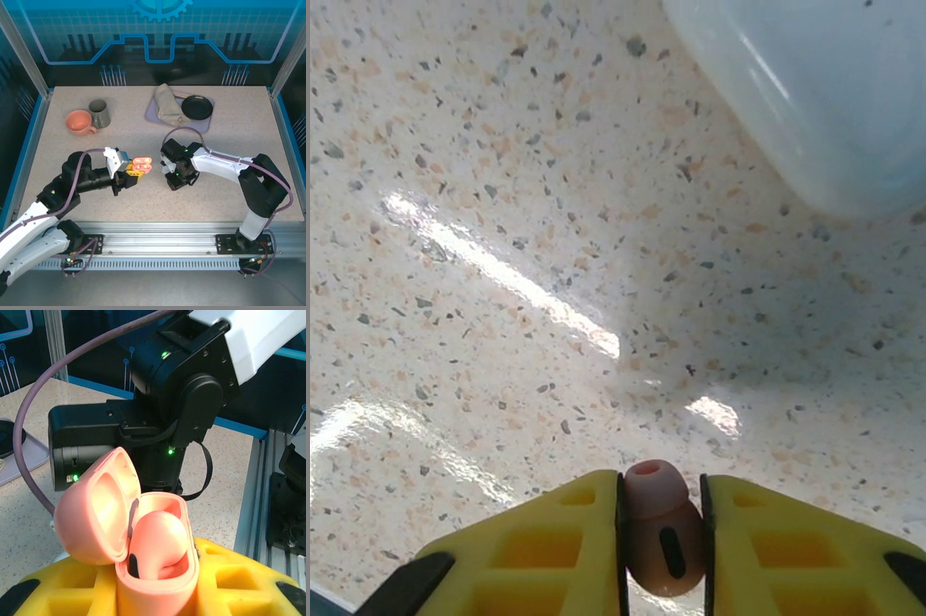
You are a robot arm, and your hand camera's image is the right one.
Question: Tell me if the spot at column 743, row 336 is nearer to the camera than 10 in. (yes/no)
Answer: yes

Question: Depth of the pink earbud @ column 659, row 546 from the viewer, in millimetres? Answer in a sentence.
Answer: The pink earbud @ column 659, row 546 is at a depth of 80 mm.

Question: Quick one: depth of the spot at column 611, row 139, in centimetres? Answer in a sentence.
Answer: The z-distance from the camera to the spot at column 611, row 139 is 10.0 cm.

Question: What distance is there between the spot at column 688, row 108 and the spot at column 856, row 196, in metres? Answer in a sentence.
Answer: The Euclidean distance from the spot at column 688, row 108 to the spot at column 856, row 196 measures 0.036 m.

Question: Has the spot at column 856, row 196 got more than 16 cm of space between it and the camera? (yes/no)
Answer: no

